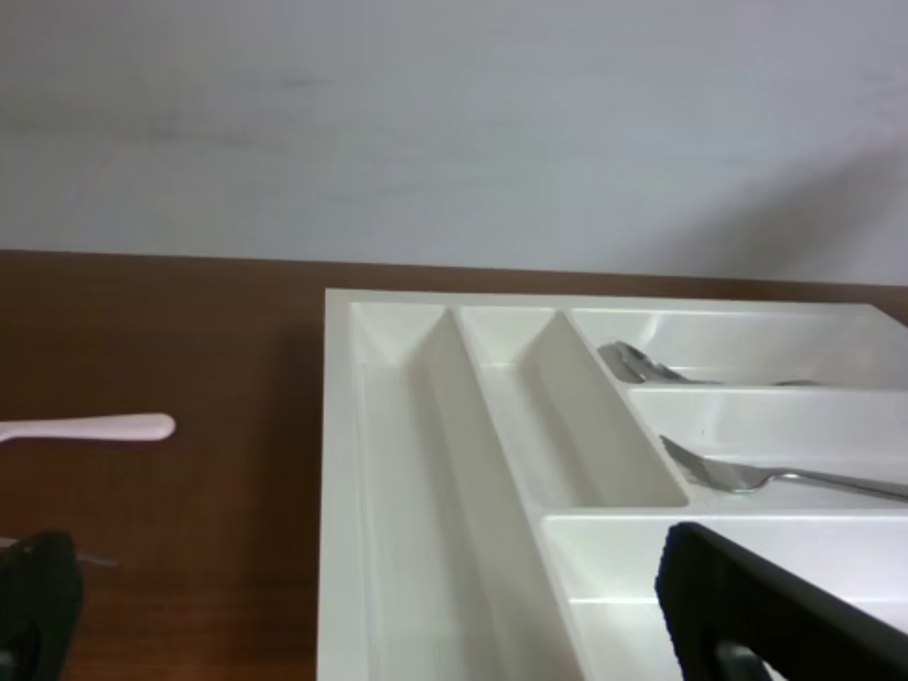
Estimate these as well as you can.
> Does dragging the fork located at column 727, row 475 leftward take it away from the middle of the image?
no
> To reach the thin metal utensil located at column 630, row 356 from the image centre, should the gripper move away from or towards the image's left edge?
away from
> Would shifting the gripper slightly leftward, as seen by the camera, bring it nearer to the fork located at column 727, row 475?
no
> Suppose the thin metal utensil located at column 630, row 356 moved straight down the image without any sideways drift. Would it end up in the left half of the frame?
no
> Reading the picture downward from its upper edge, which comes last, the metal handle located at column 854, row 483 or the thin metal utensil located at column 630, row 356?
the metal handle
